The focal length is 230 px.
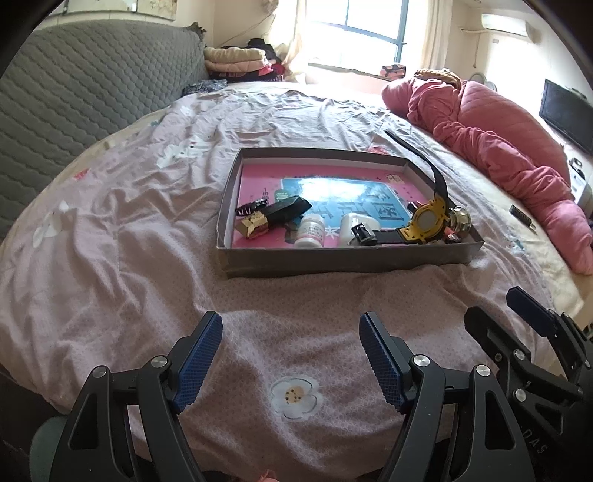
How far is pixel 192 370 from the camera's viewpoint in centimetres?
7.2

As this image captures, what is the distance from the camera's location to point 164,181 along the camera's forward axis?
301mm

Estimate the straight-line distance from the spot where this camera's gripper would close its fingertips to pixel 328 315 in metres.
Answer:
0.061

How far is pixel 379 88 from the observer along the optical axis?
221.2 cm

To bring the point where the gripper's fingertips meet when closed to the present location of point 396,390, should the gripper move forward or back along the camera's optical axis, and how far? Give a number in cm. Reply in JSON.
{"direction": "back", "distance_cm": 6.6}

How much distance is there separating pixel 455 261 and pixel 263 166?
306mm

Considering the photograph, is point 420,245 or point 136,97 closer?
point 420,245

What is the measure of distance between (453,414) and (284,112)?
765 mm

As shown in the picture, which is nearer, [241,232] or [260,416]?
[260,416]

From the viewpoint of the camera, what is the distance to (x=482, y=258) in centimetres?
22.8

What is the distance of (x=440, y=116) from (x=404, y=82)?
334 mm

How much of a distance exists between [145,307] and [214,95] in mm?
986

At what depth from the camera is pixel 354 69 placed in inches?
82.10

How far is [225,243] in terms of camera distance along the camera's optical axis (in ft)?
0.667

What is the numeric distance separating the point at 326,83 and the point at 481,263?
292.0 cm

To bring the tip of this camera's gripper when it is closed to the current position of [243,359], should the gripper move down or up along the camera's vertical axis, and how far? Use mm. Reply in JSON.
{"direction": "down", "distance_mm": 32}

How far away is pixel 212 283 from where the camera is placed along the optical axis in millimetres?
190

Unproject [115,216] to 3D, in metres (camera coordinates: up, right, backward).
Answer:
(0.052, -0.244, -0.243)

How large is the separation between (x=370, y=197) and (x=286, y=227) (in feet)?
0.458

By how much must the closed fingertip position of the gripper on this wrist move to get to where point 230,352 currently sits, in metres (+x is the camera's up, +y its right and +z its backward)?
(-0.028, -0.040, -0.002)

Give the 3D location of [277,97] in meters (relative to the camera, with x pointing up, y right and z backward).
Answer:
(0.626, -0.063, -0.760)

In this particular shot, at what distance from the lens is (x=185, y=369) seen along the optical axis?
2.66 inches

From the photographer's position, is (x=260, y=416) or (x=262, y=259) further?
(x=262, y=259)

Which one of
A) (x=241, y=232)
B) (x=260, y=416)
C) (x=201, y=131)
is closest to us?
(x=260, y=416)

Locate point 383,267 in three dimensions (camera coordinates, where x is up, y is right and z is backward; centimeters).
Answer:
(-1.3, 8.8, -21.1)

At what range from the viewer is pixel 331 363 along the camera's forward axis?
151 millimetres

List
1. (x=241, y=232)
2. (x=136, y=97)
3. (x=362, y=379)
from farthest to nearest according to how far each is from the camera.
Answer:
(x=136, y=97), (x=241, y=232), (x=362, y=379)
